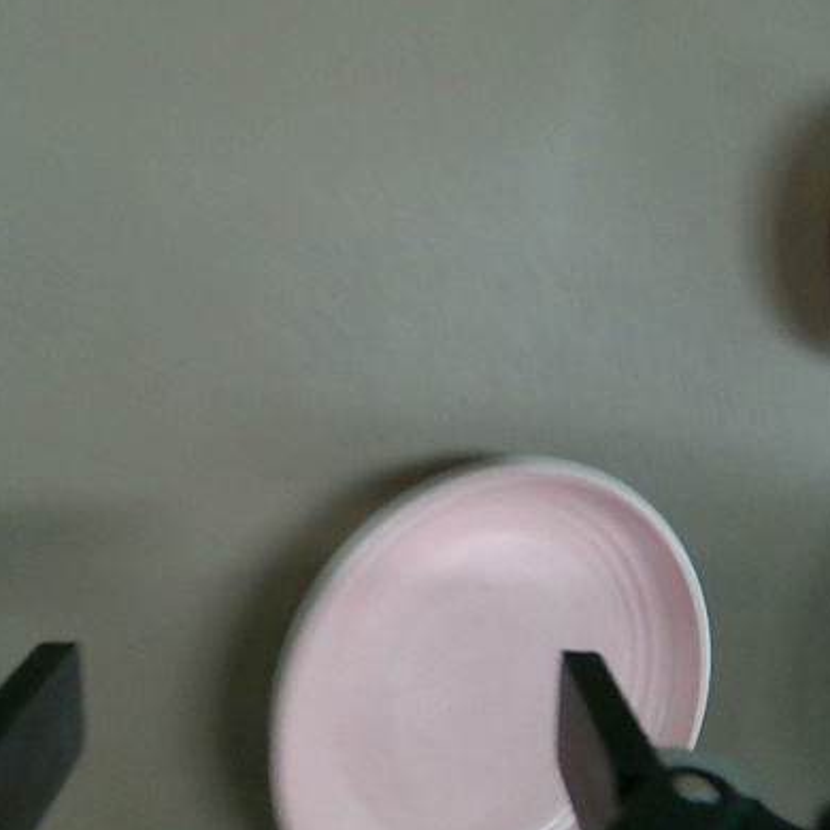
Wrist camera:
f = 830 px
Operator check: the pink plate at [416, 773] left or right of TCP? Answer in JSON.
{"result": "right"}

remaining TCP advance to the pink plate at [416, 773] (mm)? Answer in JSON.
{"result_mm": 156}

